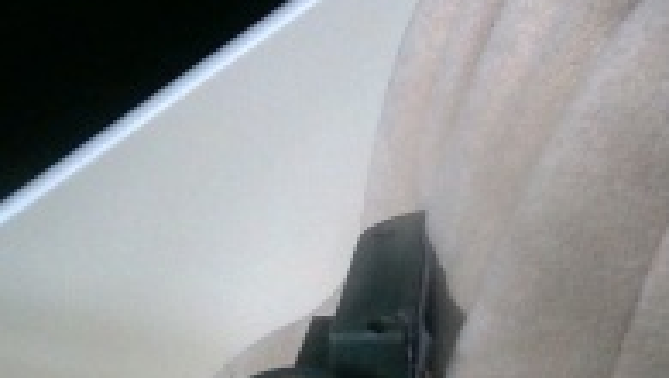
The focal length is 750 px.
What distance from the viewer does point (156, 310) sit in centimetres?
23.4

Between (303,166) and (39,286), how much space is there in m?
0.08

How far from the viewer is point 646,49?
63 millimetres

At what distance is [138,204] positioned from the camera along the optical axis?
0.21 m

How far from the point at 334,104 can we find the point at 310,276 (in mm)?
65

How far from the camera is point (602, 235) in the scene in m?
0.06

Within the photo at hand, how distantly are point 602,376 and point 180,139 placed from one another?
0.514 ft

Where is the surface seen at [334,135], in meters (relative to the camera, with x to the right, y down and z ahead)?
(0.001, -0.015, 0.226)

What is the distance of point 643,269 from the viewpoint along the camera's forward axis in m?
0.06

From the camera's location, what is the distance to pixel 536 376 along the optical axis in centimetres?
6.7

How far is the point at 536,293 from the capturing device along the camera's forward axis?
0.218 ft

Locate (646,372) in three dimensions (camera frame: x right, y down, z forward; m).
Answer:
(0.028, 0.017, 0.064)

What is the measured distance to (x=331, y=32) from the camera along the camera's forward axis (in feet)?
0.68

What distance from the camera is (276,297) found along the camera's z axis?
25.4cm

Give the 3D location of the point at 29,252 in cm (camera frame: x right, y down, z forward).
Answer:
(-7.7, 1.7, 20.5)

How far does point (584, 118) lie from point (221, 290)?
18.9 centimetres
